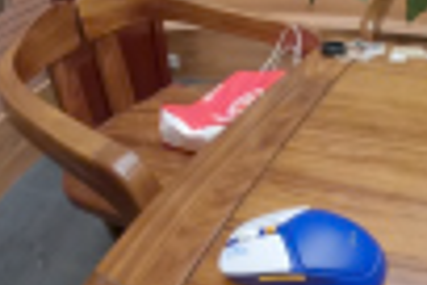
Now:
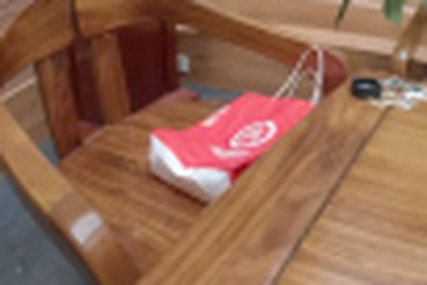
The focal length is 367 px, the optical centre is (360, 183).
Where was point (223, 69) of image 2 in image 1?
[211, 62]
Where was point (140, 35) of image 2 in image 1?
[134, 36]
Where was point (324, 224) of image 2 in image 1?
[302, 131]
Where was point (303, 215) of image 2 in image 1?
[287, 128]
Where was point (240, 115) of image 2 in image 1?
[233, 88]
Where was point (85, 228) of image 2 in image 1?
[126, 164]
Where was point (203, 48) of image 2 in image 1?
[191, 44]
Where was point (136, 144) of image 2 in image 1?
[145, 125]
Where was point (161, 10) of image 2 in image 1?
[154, 10]
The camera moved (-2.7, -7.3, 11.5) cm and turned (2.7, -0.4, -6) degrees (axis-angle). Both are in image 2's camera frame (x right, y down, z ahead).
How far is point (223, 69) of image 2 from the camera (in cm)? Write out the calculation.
Same point in image 1: (211, 62)
Lens distortion: too large to triangulate
Depth ≈ 187.5 cm
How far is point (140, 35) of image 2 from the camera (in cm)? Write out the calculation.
Same point in image 1: (134, 36)
Lens distortion: too large to triangulate
Depth ≈ 121.1 cm
